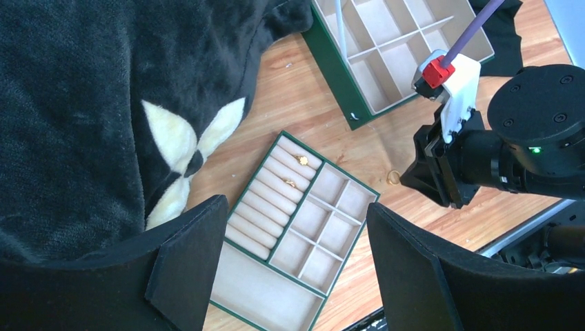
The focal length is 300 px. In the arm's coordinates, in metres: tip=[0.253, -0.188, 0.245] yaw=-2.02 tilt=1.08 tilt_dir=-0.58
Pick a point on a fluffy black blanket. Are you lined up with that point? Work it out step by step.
Fluffy black blanket: at (128, 72)
Spot straight below the gripper: (256, 216)
Offset right in the image ≈ -0.100 m
Offset up in the image ≈ 0.082 m
Image right, in the arm's axes = (cos(yaw), sin(yaw)) = (cos(-2.02), sin(-2.02)) = (-0.434, -0.901)
Image up, in the arm's axes = (-sin(yaw), cos(yaw)) = (0.901, -0.434)
Move = offset right · image right + offset up · image up = -0.100 · (-0.434, -0.901) + 0.082 · (0.901, -0.434) = (0.117, 0.055) m
New position = tip + move = (0.253, -0.188) + (0.117, 0.055) = (0.370, -0.133) m
Distance to move = √(0.117² + 0.055²) = 0.129 m
Lined up (within 0.02 m)? 0.129 ≥ 0.02, so no
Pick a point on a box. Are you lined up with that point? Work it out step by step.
Box: at (297, 214)
Spot straight below the gripper: (256, 216)
Offset right in the image ≈ 0.053 m
Offset up in the image ≈ 0.005 m
Image right, in the arm's axes = (cos(yaw), sin(yaw)) = (cos(-2.02), sin(-2.02)) = (-0.434, -0.901)
Image up, in the arm's axes = (-sin(yaw), cos(yaw)) = (0.901, -0.434)
Move = offset right · image right + offset up · image up = 0.053 · (-0.434, -0.901) + 0.005 · (0.901, -0.434) = (-0.018, -0.050) m
New position = tip + move = (0.253, -0.188) + (-0.018, -0.050) = (0.235, -0.238) m
Distance to move = √((-0.018)² + (-0.050)²) = 0.053 m
Lined up (within 0.02 m)? 0.053 ≥ 0.02, so no
